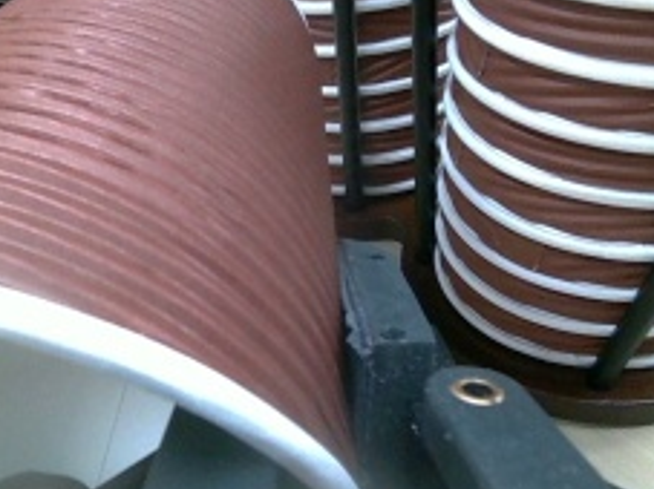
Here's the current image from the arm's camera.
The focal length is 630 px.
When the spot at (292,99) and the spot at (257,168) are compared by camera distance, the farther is the spot at (292,99).
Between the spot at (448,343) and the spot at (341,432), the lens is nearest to the spot at (341,432).
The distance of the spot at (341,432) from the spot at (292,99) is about 0.07 m.
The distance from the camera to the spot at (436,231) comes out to 0.20 m.
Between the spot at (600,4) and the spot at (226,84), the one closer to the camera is the spot at (226,84).
